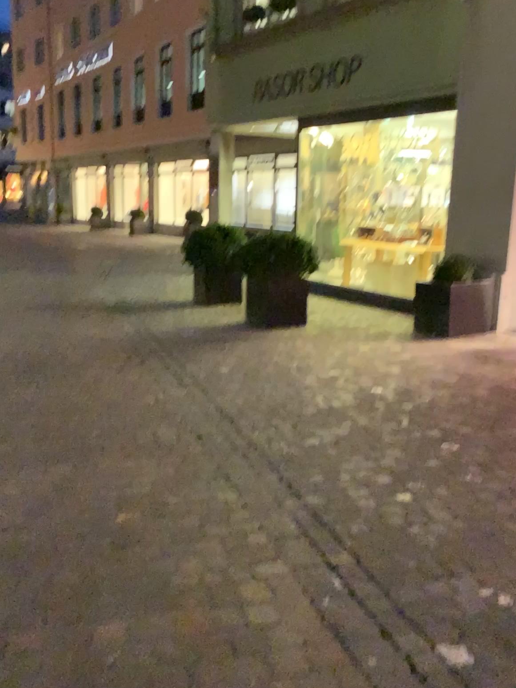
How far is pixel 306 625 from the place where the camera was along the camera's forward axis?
7.20 feet

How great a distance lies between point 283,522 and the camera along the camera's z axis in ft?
9.52

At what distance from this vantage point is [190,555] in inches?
102

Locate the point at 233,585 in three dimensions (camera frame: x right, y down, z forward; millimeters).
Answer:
(-84, 820, 2401)

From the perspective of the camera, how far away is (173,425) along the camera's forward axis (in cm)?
407

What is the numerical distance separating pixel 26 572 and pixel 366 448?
194 centimetres

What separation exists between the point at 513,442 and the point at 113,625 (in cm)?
253

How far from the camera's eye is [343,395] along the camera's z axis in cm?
478

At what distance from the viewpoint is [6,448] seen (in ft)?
11.7

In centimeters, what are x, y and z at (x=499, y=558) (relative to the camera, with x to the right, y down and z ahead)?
(89, 79, 259)

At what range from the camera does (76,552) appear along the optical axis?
2.55 meters

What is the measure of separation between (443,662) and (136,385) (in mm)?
3241

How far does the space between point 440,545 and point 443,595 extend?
35 cm

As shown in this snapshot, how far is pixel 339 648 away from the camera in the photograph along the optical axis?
2.08 metres

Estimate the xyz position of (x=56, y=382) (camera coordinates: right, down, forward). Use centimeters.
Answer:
(-140, 27, 491)

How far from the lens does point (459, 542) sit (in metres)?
2.72
